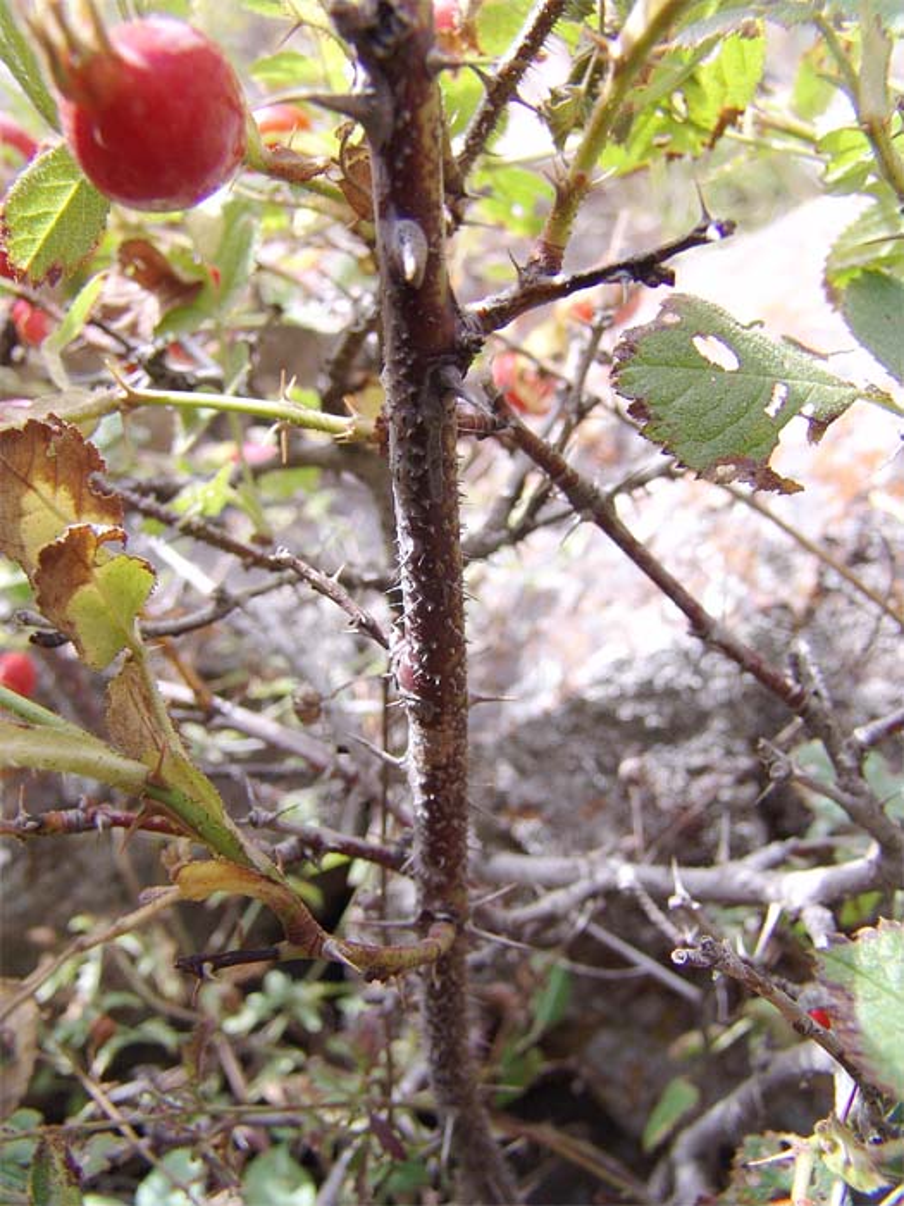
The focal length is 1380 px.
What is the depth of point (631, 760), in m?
0.224
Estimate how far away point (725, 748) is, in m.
0.223
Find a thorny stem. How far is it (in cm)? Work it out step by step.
Position in the image: (650, 564)
Endpoints: (508, 426), (798, 708)
Size in the image = √((798 - 508)² + (708 - 426)²) = 405 px
True size ≈ 4.3 cm
Distance from the camera = focal length · true size / size in the image = 1380 · 4.3 / 405 = 14.7 cm
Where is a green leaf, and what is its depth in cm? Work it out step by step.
Position in the image: (722, 390)
Endpoints: (615, 352), (823, 429)
Size in the image = √((823 - 615)² + (429 - 352)²) = 222 px
True size ≈ 2.0 cm
Distance from the camera = focal length · true size / size in the image = 1380 · 2.0 / 222 = 12.4 cm
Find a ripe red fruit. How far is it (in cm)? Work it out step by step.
Position in the image: (152, 114)
Endpoints: (80, 43), (217, 186)
Size in the image = √((217 - 80)² + (186 - 43)²) = 198 px
True size ≈ 1.4 cm
Distance from the camera = focal length · true size / size in the image = 1380 · 1.4 / 198 = 9.8 cm
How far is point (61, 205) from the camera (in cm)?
12.7
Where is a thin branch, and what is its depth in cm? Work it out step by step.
Position in the image: (662, 882)
Endpoints: (482, 879), (885, 879)
Size in the image = 885 - 482 = 403 px
True size ≈ 5.5 cm
Distance from the camera = focal length · true size / size in the image = 1380 · 5.5 / 403 = 18.8 cm
